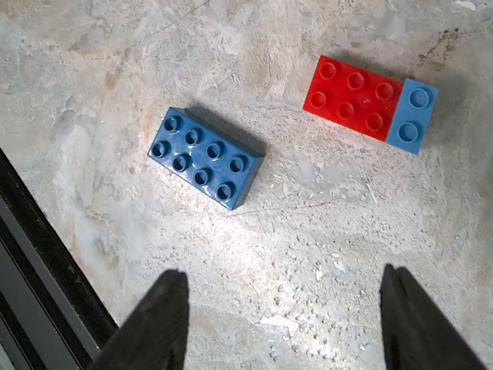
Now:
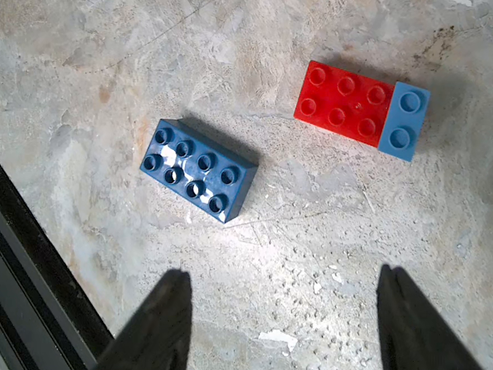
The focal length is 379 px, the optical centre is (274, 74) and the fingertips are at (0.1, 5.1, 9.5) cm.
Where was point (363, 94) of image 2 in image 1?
[372, 89]
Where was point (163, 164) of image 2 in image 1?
[171, 151]
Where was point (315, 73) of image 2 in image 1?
[326, 67]
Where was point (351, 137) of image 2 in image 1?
[359, 130]
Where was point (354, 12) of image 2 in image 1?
[363, 11]
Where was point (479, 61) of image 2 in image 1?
[481, 63]
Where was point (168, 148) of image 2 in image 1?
[176, 135]
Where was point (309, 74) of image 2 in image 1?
[320, 69]
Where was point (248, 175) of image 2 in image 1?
[255, 164]
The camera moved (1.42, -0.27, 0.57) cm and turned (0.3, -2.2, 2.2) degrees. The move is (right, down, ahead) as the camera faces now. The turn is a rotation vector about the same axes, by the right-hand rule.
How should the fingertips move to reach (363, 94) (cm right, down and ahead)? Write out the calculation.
Same point in image 1: (372, 89)
Lens distortion: small
With the camera's turn undone = (372, 89) rotated by (-0.3, 2.2, -2.2) degrees = (388, 87)
Disparity in x = 388 - 363 = 25 px
Pixels from centre = 388 - 274 = 114 px
Depth = (focal length * move right - pixels from centre * move ahead) / disparity = (379 * 1.42 - 114 * 0.57) / 25 = (538.18 - 64.98) / 25 = 473.2 / 25 = 18.9 cm
Right of the camera = (x - centre x) * depth / focal length = (363 - 274) * 18.9 / 379 = 4.4 cm
Down from the camera = (y - centre y) * depth / focal length = (94 - 74) * 18.9 / 379 = 1.0 cm
From the fingertips = (right, down, depth) - fingertips = (4.4, 1.0, 18.9) - (0.1, 5.1, 9.5) = (4.3, -4.1, 9.4) cm
Is that point where the fingertips would close? no
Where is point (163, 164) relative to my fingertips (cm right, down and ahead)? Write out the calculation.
Same point in image 1: (171, 151)
Lens distortion: small
With the camera's turn undone = (171, 151) rotated by (-0.3, 2.2, -2.2) degrees = (189, 156)
Disparity in x = 189 - 163 = 26 px
Pixels from centre = 189 - 274 = -85 px
Depth = (focal length * move right - pixels from centre * move ahead) / disparity = (379 * 1.42 - (-85) * 0.57) / 26 = (538.18 - (-48.45)) / 26 = 586.63 / 26 = 22.6 cm
Right of the camera ≈ -6.6 cm
Down from the camera ≈ 5.0 cm
From the fingertips = (right, down, depth) - fingertips = (-6.6, 5.0, 22.6) - (0.1, 5.1, 9.5) = (-6.7, -0.1, 13.1) cm
Is that point where the fingertips would close? no
